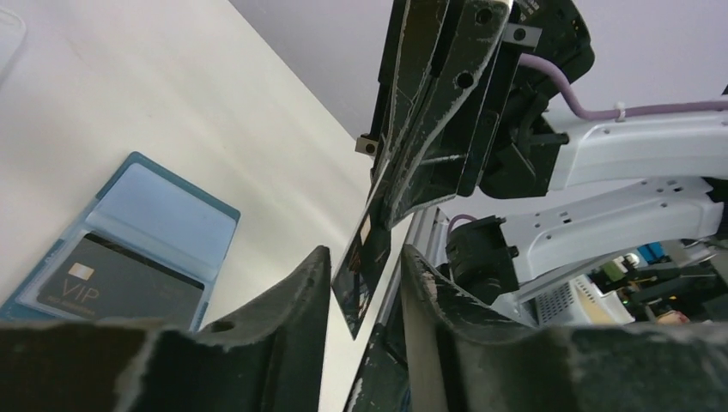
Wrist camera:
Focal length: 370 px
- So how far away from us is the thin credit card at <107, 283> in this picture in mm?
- Around 236 millimetres.
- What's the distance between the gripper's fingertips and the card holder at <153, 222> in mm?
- My estimate: 210 millimetres.
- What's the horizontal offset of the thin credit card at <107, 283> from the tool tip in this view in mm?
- Something like 167 millimetres to the left.
